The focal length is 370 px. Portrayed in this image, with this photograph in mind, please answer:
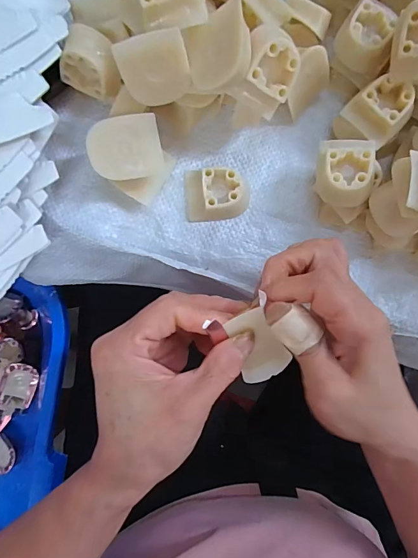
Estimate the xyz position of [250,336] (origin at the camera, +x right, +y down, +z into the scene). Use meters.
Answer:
(0.023, 0.032, 0.204)

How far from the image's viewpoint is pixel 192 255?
0.909 feet

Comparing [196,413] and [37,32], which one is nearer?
[196,413]

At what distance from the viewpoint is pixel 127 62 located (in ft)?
0.716

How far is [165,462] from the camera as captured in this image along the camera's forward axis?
7.35 inches

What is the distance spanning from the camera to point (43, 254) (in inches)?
11.08

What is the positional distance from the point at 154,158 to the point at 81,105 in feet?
0.267

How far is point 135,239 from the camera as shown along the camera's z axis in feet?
0.896

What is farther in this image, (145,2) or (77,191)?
(77,191)

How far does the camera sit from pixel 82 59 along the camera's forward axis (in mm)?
245

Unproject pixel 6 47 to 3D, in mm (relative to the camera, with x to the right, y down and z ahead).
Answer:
(-124, -142, 238)

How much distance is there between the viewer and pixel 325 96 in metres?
0.298

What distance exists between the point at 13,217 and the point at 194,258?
0.122m

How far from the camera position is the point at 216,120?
290mm

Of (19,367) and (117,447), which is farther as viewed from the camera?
(19,367)

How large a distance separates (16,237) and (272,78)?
19.5cm

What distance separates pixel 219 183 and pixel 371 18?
0.505 ft

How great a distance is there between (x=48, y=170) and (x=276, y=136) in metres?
0.169

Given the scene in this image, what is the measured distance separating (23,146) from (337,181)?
0.203 meters

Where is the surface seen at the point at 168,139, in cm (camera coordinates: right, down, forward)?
(-3.0, -10.6, 28.6)

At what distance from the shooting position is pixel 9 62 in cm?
23.9

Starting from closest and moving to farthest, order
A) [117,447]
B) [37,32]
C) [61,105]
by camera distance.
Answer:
[117,447] < [37,32] < [61,105]

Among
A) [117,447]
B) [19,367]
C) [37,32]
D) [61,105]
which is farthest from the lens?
[19,367]
